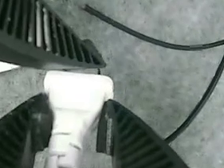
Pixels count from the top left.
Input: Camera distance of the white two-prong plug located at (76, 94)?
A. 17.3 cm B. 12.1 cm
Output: B
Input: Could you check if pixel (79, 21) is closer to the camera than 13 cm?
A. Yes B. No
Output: B
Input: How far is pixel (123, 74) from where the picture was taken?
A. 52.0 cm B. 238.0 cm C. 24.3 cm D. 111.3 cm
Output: C
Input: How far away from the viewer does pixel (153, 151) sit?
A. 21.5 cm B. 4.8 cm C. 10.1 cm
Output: C
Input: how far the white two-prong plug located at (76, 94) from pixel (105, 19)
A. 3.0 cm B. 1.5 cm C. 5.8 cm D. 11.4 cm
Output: D
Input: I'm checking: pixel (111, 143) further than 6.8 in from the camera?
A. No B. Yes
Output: A
